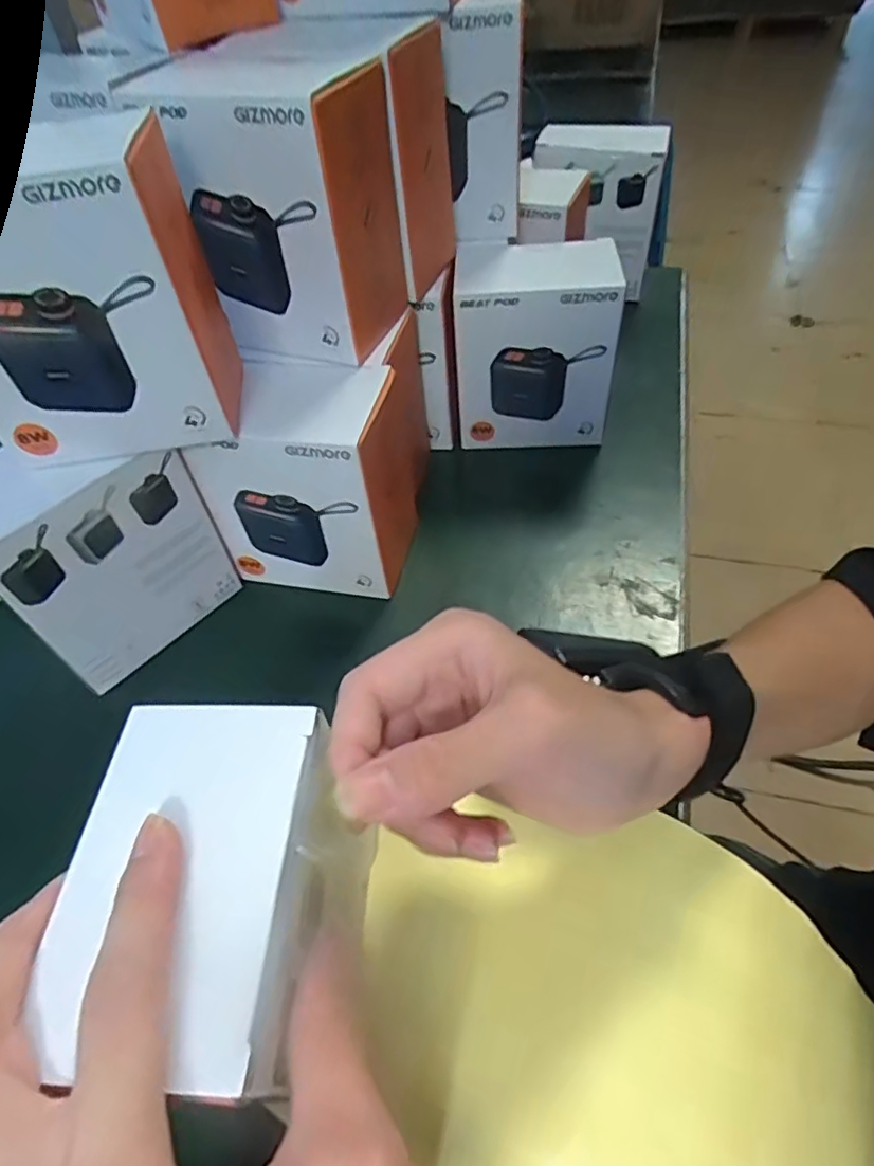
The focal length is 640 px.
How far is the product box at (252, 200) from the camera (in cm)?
30.6
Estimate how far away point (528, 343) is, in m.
0.39
